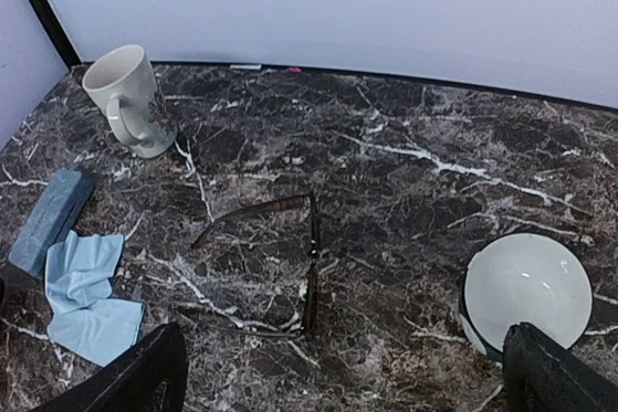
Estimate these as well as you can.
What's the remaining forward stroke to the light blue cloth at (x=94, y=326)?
15.5 cm
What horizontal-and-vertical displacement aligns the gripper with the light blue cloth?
27.8 cm to the left, 22.4 cm down
